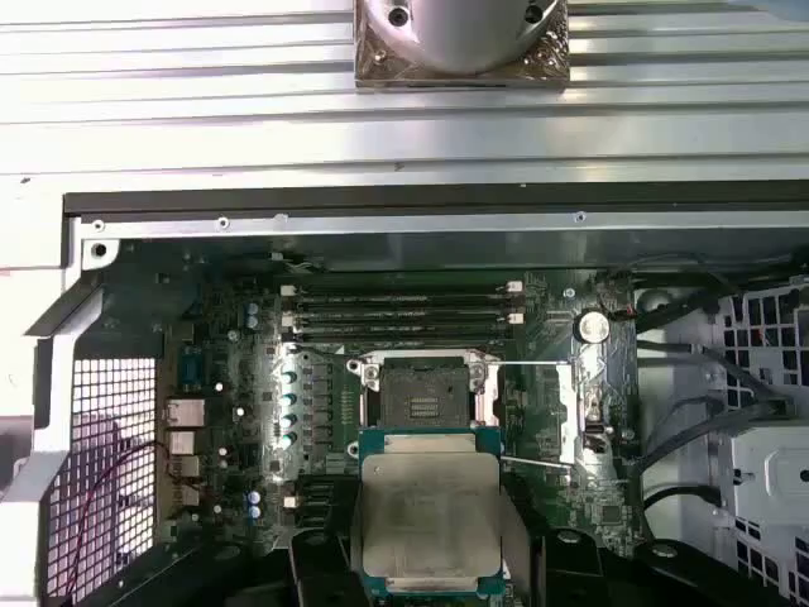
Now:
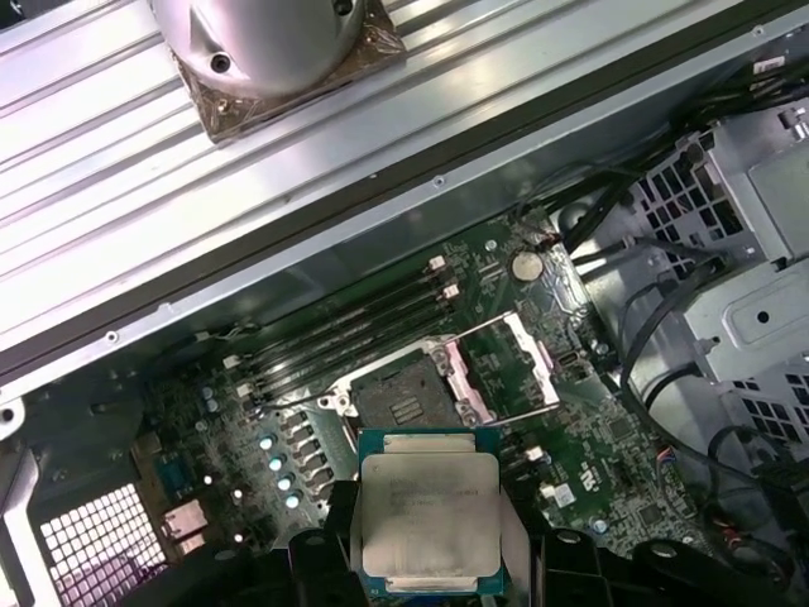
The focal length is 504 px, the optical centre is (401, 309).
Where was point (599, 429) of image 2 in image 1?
[591, 506]
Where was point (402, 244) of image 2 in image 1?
[493, 256]
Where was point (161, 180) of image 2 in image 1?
[293, 98]
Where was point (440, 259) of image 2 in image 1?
[519, 285]
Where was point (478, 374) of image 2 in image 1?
[504, 405]
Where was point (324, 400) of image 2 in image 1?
[354, 363]
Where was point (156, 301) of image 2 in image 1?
[275, 209]
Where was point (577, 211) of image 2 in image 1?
[659, 298]
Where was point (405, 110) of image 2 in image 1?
[543, 134]
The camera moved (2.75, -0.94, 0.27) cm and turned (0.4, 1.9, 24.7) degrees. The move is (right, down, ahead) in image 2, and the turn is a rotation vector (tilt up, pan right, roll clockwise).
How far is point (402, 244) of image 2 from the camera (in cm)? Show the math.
Match in image 1: (493, 256)
Lens distortion: small
Without the rotation = (493, 256) rotated by (-0.4, -1.9, -24.7) degrees = (447, 230)
Parallax in x = 447 - 402 = 45 px
Pixels from centre = 447 - 401 = 46 px
Depth = (focal length * move right - pixels from centre * move ahead) / parallax = (504 * 2.75 - 46 * 0.27) / 45 = (1386 - 12.42) / 45 = 1373.58 / 45 = 30.5 cm
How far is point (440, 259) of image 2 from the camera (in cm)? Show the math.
Match in image 1: (519, 285)
Lens distortion: small
Without the rotation = (519, 285) rotated by (-0.4, -1.9, -24.7) degrees = (482, 245)
Parallax in x = 482 - 440 = 42 px
Pixels from centre = 482 - 401 = 81 px
Depth = (focal length * move right - pixels from centre * move ahead) / parallax = (504 * 2.75 - 81 * 0.27) / 42 = (1386 - 21.87) / 42 = 1364.13 / 42 = 32.5 cm
